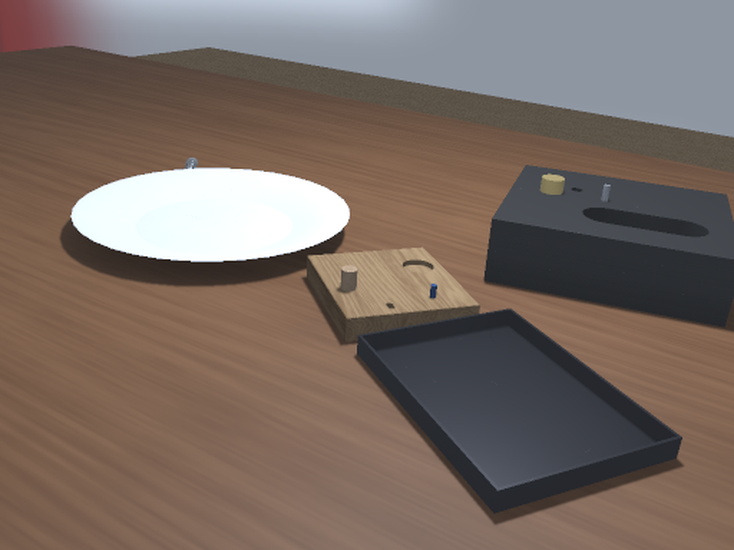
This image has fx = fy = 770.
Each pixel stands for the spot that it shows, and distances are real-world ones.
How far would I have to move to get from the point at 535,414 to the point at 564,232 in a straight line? around 18.6 cm
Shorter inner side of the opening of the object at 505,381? around 11.6 cm
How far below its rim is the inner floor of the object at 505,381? around 1.2 cm
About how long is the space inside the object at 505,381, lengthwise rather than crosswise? around 15.9 cm
